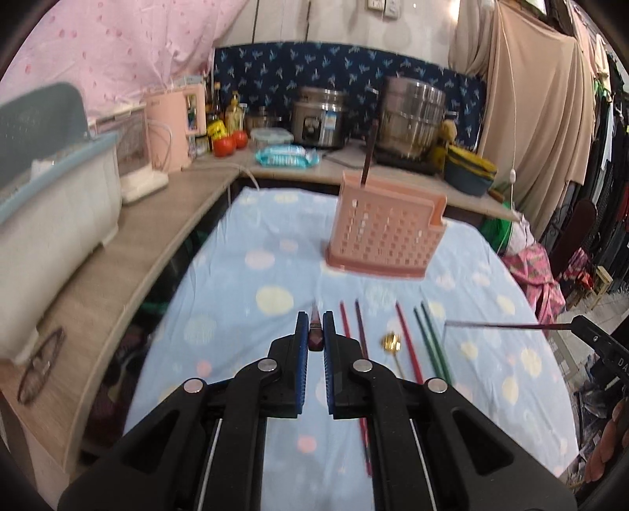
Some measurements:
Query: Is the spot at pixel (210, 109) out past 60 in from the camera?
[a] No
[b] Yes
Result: a
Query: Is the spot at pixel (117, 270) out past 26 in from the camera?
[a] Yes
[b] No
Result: b
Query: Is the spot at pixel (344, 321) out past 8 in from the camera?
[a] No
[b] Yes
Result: b
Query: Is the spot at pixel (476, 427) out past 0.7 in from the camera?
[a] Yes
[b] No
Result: a
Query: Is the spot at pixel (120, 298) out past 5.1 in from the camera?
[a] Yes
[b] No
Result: a
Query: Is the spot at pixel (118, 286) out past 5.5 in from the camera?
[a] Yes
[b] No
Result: a
